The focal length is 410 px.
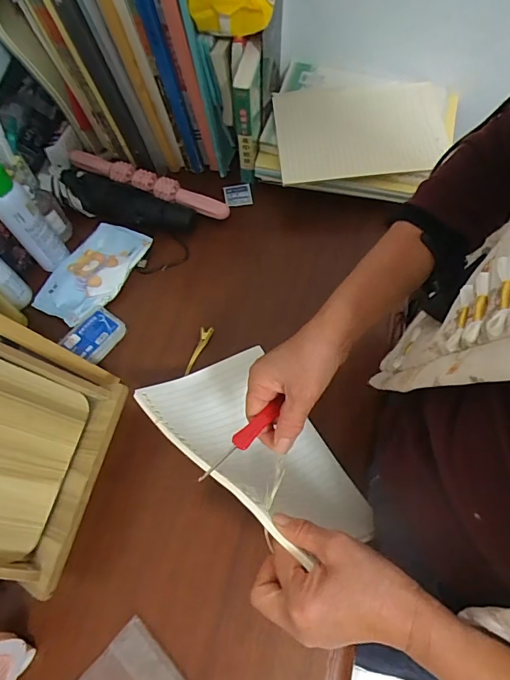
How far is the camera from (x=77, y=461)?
0.440 m

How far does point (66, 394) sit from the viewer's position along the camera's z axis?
0.449 meters

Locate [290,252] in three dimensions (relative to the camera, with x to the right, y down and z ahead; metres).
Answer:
(0.058, -0.141, 0.662)

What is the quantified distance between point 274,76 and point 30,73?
1.274ft

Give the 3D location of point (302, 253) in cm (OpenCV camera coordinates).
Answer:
(7.6, -13.9, 66.2)

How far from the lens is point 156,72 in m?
0.556

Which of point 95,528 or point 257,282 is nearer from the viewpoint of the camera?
point 95,528

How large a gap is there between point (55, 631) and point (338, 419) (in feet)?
1.386

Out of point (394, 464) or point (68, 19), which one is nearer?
point (394, 464)

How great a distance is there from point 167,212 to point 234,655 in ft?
1.864

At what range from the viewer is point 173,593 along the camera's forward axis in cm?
44.5

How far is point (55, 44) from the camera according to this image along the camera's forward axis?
54.1 centimetres

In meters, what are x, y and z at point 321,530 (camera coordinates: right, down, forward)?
(0.050, 0.143, 0.310)

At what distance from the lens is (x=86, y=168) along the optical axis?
0.670m

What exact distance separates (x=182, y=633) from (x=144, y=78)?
26.69 inches

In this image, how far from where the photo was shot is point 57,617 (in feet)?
1.444

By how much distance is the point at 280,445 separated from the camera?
354 mm

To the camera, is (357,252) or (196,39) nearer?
(196,39)

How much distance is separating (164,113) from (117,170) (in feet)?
0.375

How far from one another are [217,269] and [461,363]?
1.474 ft

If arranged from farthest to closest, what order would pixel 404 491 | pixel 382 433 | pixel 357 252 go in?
pixel 357 252
pixel 382 433
pixel 404 491

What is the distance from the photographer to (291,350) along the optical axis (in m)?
0.349

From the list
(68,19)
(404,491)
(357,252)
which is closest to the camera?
(404,491)
